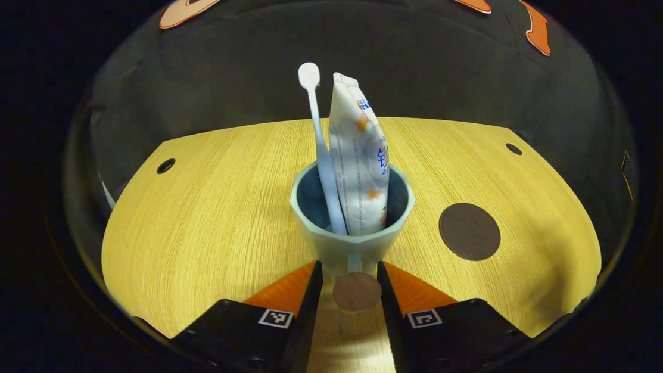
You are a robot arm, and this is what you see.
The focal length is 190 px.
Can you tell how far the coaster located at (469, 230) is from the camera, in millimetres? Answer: 185 millimetres
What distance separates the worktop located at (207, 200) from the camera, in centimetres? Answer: 24.3 centimetres
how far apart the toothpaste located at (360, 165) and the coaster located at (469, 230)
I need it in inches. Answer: 7.2 inches
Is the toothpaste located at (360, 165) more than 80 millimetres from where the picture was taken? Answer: Yes
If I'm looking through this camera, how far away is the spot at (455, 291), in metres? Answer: 0.136 metres
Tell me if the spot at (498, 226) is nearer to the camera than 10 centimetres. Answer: No
